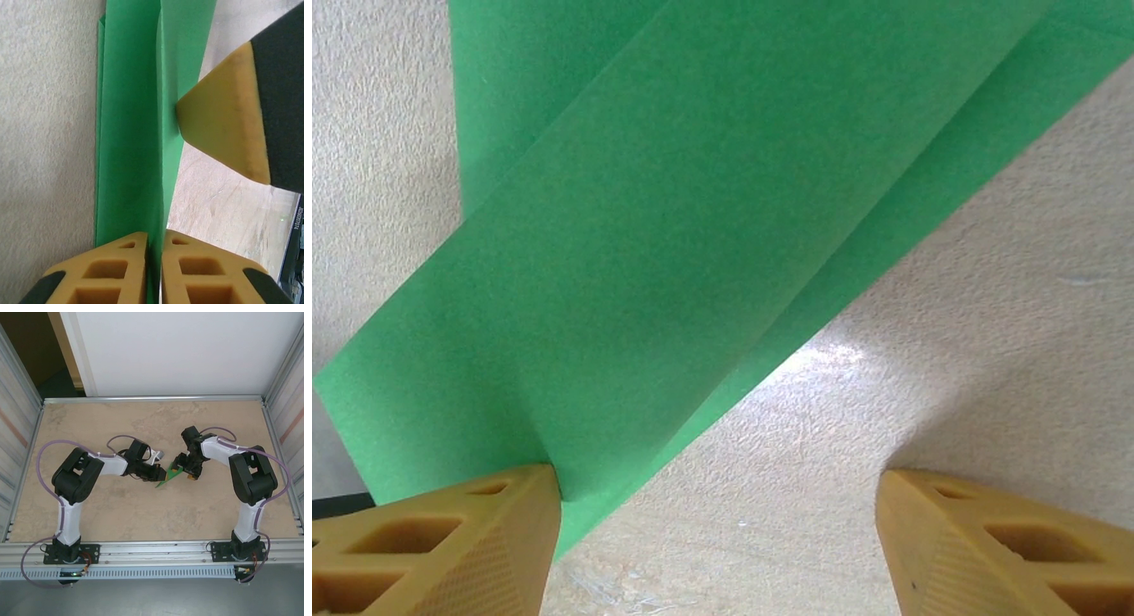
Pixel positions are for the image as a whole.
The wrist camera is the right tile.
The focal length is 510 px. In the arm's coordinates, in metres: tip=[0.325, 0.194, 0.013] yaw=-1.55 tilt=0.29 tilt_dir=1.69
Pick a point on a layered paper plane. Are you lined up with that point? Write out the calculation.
Layered paper plane: at (699, 218)
Going straight down, the gripper lands at: (733, 463)
Error right in the picture: about -0.003 m
Error up in the picture: about 0.052 m
Picture right, in the arm's axes = (cos(yaw), sin(yaw)) = (cos(-1.55), sin(-1.55)) = (0.021, -1.000)
Picture up, in the arm's axes = (-sin(yaw), cos(yaw)) = (1.000, 0.021)
Move = error right * picture right + error up * picture up = -0.003 * (0.021, -1.000) + 0.052 * (1.000, 0.021) = (0.052, 0.004) m
Target = tip + move = (0.325, 0.194) + (0.052, 0.004) = (0.377, 0.198) m
Length of the move = sqrt(0.052^2 + 0.004^2) = 0.052 m
Lined up (within 0.02 m)? 0.052 >= 0.02, so no
